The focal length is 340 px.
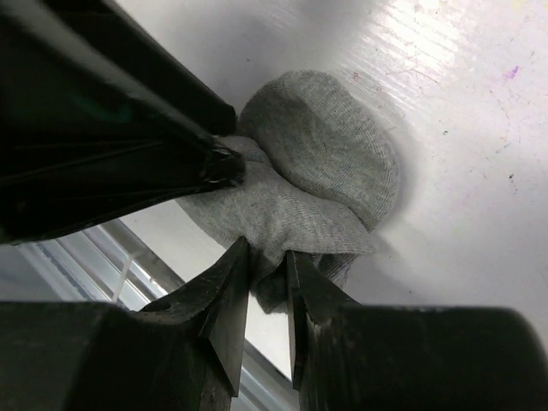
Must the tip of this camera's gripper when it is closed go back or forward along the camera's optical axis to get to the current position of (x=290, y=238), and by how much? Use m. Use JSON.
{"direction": "back", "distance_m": 0.021}

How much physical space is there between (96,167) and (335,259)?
0.316ft

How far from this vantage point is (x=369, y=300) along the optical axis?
0.16m

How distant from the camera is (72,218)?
0.353 ft

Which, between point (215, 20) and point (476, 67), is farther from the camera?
point (215, 20)

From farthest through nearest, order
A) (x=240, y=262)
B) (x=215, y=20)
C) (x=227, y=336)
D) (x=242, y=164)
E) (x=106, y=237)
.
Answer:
(x=106, y=237) > (x=215, y=20) > (x=242, y=164) > (x=240, y=262) > (x=227, y=336)

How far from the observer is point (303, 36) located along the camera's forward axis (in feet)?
0.50

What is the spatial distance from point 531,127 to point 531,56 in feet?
0.08

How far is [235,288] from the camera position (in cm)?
9.0

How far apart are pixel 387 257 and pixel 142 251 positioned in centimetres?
16.2

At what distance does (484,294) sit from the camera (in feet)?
0.46

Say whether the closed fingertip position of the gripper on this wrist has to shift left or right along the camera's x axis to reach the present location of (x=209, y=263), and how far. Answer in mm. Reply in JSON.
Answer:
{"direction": "left", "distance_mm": 38}

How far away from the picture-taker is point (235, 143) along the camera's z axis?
5.96 inches

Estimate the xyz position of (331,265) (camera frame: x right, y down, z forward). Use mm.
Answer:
(22, 26, 144)

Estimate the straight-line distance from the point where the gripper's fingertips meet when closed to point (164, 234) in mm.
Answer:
95

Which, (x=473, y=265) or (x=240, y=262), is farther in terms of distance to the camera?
(x=473, y=265)

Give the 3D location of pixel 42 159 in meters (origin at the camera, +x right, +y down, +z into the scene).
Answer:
(-0.067, -0.012, 0.093)

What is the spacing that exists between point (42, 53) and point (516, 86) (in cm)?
14.8

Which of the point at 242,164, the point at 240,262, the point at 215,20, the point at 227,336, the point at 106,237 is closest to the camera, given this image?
the point at 227,336

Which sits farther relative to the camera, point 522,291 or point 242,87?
point 242,87

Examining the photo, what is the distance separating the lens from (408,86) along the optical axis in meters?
0.14

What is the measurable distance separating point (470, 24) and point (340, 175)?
7.4cm

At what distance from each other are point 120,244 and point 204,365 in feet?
0.67

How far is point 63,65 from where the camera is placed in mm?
81

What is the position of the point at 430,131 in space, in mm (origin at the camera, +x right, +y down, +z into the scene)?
(61, -30, 137)

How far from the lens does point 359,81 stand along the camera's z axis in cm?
14.5

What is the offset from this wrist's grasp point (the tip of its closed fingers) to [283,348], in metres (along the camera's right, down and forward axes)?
(0.007, 0.064, 0.042)
